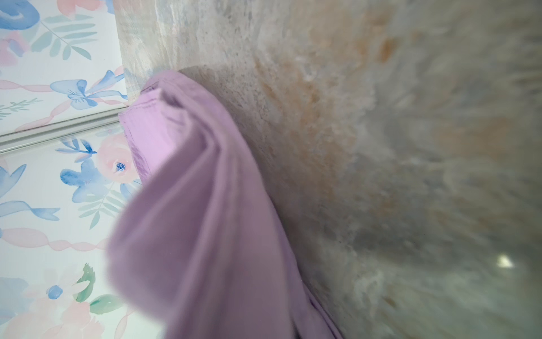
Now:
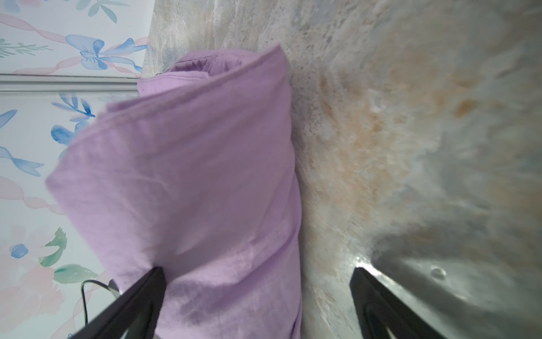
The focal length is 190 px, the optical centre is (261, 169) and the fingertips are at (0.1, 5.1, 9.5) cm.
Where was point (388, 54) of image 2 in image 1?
[302, 13]
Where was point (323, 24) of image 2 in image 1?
[240, 1]
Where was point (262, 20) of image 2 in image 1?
[194, 16]
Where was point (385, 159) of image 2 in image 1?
[331, 130]
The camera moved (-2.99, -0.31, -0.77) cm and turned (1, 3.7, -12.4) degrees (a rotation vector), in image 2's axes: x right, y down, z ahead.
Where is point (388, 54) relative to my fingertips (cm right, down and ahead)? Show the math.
In image 1: (302, 13)
Lens distortion: small
With the camera's turn undone = (302, 13) rotated by (-1, -3.7, 12.4) degrees = (320, 32)
Shift in x = 320 - 388 = -68 px
Pixels from centre = 320 - 261 = 59 px
Depth = (focal length · move right - pixels from centre · move ahead) / shift = (190 · (-2.99) - 59 · (-0.77)) / (-68) = (-568.1 - (-45.43)) / (-68) = -522.67 / (-68) = 7.7 cm
Right of the camera ≈ 5.2 cm
Down from the camera ≈ -4.4 cm
Offset = (right, down, depth) - fingertips = (5.2, -4.4, 7.7) - (0.1, 5.1, 9.5) = (5.1, -9.5, -1.8) cm
Between the fingers? no
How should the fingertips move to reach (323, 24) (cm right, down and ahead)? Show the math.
In image 1: (240, 1)
Lens distortion: small
With the camera's turn undone = (240, 1) rotated by (-1, -3.7, 12.4) degrees = (264, 4)
Shift in x = 264 - 323 = -59 px
Pixels from centre = 264 - 261 = 3 px
Depth = (focal length · move right - pixels from centre · move ahead) / shift = (190 · (-2.99) - 3 · (-0.77)) / (-59) = (-568.1 - (-2.31)) / (-59) = -565.79 / (-59) = 9.6 cm
Right of the camera ≈ 3.1 cm
Down from the camera ≈ -6.8 cm
Offset = (right, down, depth) - fingertips = (3.1, -6.8, 9.6) - (0.1, 5.1, 9.5) = (3.0, -11.9, 0.1) cm
Between the fingers? no
